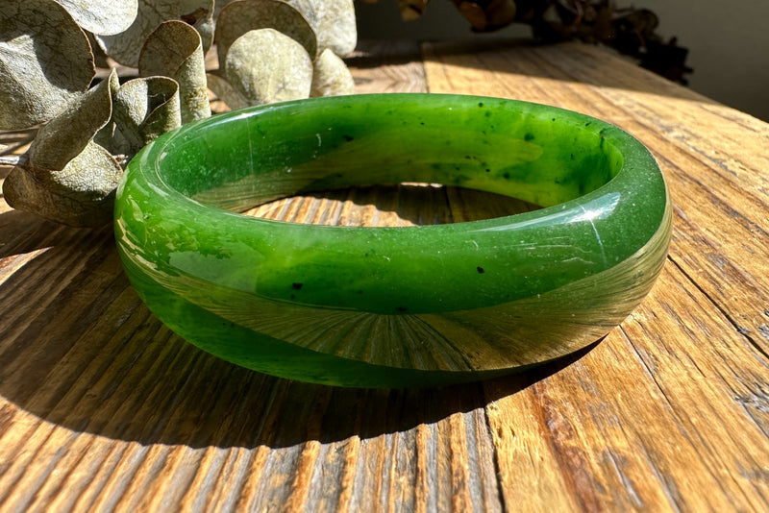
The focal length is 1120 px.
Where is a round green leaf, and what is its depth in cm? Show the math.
Pixel: (179, 65)
Edge pixels: (160, 24), (203, 117)
Span in the image = √((203 - 160)² + (117 - 24)²) = 102 px
Actual span ≈ 1.6 cm
Distance = focal length · actual span / span in the image = 1120 · 1.6 / 102 = 17.6 cm
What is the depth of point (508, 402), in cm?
12.6
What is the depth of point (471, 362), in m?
0.122
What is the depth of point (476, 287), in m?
0.118
